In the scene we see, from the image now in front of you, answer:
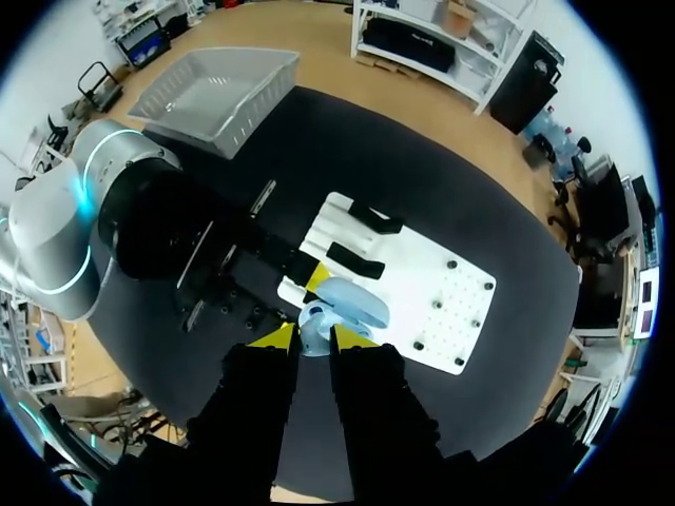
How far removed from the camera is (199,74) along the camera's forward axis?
0.378m

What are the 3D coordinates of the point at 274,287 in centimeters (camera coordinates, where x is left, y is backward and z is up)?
(6.3, -28.2, -5.3)

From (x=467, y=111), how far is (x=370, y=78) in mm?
821

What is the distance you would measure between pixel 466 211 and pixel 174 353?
512 millimetres

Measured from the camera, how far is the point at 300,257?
146 millimetres

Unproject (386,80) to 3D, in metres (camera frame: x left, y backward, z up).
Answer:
(-0.488, -1.320, 1.276)

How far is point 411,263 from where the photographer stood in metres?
0.281

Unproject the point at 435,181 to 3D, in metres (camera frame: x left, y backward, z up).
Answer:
(-0.177, -0.312, 0.102)

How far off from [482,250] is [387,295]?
7.05 inches

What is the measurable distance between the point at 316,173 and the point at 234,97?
0.274 meters

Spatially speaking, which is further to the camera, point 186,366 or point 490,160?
point 490,160

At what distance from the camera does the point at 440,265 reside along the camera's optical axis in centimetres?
28.0

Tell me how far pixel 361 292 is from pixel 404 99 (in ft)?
5.492

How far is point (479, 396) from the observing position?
0.776ft

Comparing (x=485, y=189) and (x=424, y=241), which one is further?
(x=485, y=189)

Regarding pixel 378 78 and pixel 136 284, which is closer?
pixel 136 284

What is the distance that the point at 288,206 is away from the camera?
12.01 inches

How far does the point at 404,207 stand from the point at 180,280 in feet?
0.941

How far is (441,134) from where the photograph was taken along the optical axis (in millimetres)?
1212

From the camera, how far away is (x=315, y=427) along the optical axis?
24.0cm

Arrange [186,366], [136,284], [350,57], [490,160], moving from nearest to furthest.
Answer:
[186,366], [136,284], [490,160], [350,57]

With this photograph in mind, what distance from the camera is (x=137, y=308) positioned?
0.273 m

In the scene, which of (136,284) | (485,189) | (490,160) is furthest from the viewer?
(490,160)
